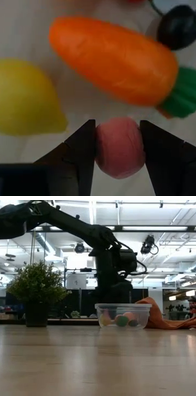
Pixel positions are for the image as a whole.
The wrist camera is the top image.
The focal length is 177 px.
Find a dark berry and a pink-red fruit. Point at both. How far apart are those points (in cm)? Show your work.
Dark berry: at (178, 27), depth ≈ 9.1 cm
Pink-red fruit: at (118, 148), depth ≈ 8.8 cm
Gap across the image ≈ 7.0 cm
Depth gap = 9.1 - 8.8 = 0.3 cm
Total distance = √(gap across the image² + depth gap²) = √(7.0² + 0.3²) = 7.0 cm
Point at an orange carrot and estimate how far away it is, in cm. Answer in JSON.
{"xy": [115, 60], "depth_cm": 7.8}
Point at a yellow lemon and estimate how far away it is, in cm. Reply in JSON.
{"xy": [11, 97], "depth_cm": 8.3}
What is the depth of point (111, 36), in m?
0.079
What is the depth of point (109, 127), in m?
0.093
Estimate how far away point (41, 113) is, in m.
0.092
